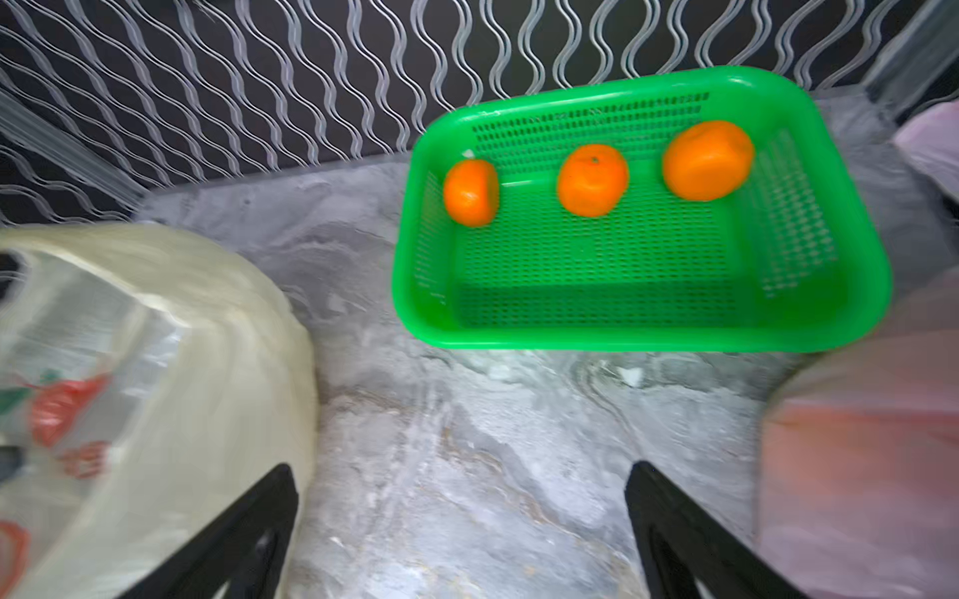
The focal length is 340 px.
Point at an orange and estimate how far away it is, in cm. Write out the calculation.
Pixel: (707, 158)
Opposite edges: (691, 127), (725, 195)
Size in the image = √((725 - 691)² + (195 - 127)²) = 76 px
Physical size ≈ 7.5 cm
Distance = focal length × physical size / size in the image = 340 × 7.5 / 76 = 33.6 cm
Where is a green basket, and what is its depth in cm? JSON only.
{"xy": [760, 269], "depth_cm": 33.0}
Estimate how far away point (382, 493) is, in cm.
34.0
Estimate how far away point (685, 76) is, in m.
0.341
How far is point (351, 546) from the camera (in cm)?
32.7
